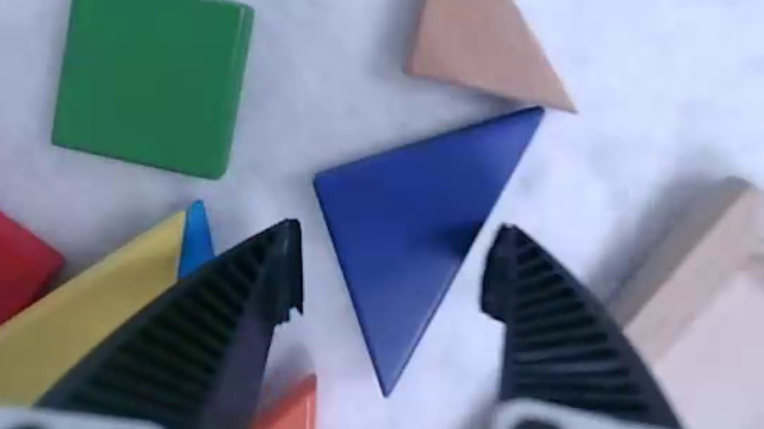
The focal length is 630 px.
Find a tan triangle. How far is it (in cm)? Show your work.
Position in the image: (473, 24)
Edge pixels: (407, 62), (513, 0)
Size in the image = √((513 − 407)² + (62 − 0)²) = 123 px
Real size ≈ 2.3 cm
Distance from the camera = focal length × real size / size in the image = 630 × 2.3 / 123 = 11.8 cm
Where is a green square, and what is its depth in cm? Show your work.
Position in the image: (150, 76)
Edge pixels: (63, 59), (240, 93)
Size in the image = √((240 − 63)² + (93 − 59)²) = 180 px
Real size ≈ 3.5 cm
Distance from the camera = focal length × real size / size in the image = 630 × 3.5 / 180 = 12.2 cm
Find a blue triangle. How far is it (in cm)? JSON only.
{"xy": [421, 202], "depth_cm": 12.9}
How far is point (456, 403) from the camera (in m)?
0.137
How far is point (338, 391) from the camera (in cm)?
13.8
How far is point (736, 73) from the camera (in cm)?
12.5
